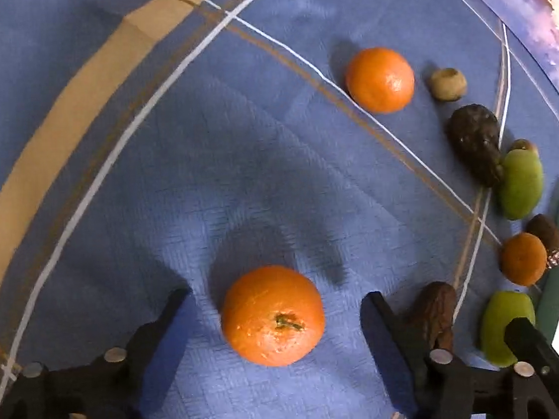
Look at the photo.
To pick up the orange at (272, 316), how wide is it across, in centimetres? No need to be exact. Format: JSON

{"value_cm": 4}

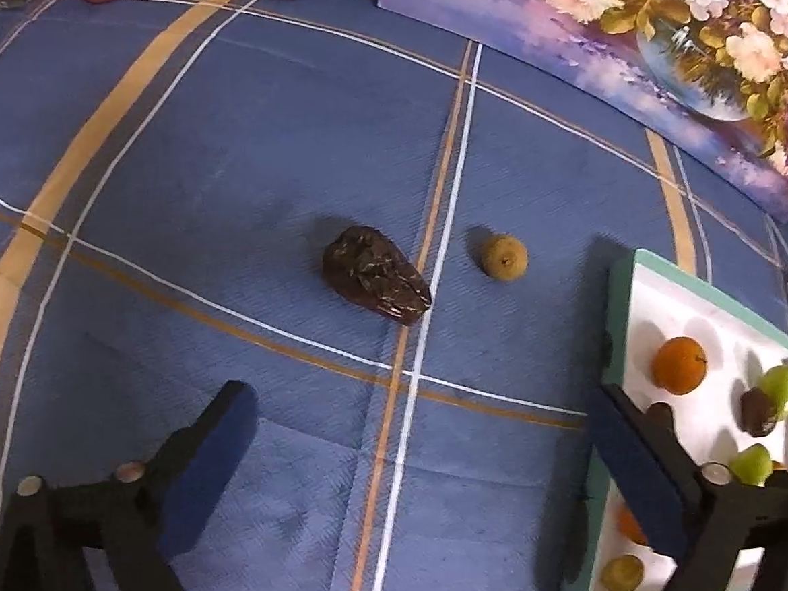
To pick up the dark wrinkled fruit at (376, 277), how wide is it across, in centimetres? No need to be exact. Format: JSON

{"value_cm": 3}

